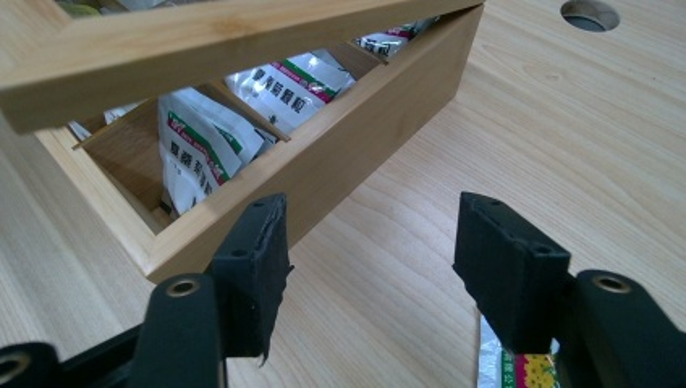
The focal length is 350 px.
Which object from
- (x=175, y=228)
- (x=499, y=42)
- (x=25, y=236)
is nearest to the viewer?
(x=175, y=228)

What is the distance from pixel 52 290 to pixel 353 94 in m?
0.206

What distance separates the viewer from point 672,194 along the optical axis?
22.3cm

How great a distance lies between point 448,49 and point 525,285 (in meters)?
0.175

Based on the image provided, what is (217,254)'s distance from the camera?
0.233 feet

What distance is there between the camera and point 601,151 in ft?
0.792

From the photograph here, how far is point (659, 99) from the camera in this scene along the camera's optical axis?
0.264 meters

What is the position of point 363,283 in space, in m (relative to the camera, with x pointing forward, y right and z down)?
(0.200, 0.012, 0.051)

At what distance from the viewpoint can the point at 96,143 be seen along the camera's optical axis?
166 millimetres

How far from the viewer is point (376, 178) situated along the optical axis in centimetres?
23.6

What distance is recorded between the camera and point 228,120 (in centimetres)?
16.9

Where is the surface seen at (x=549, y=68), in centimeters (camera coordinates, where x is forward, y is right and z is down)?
(28.4, 16.8, -10.2)

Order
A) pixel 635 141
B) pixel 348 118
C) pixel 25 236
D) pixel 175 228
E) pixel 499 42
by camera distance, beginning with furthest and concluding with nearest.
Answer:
pixel 499 42 > pixel 635 141 > pixel 25 236 > pixel 348 118 > pixel 175 228

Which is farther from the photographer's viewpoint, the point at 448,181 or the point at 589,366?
the point at 448,181

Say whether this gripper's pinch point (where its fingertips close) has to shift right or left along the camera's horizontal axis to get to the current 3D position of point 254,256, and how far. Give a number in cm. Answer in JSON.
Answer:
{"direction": "left", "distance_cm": 2.6}

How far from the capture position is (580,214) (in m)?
0.218

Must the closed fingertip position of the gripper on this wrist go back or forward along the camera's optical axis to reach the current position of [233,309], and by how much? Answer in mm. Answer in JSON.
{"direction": "back", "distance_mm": 41}

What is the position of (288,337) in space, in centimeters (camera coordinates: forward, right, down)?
(18.7, -2.9, 7.6)

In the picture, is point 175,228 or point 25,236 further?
point 25,236

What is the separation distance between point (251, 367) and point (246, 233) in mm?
132

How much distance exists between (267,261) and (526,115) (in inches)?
9.78

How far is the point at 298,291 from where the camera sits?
199 mm

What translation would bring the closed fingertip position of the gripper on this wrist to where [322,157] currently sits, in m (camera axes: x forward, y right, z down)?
(0.062, -0.019, -0.024)

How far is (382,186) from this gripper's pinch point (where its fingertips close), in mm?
122

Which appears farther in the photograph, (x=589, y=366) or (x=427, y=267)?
(x=427, y=267)

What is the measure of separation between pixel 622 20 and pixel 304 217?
33.9cm

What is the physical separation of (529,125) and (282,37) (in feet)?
0.674
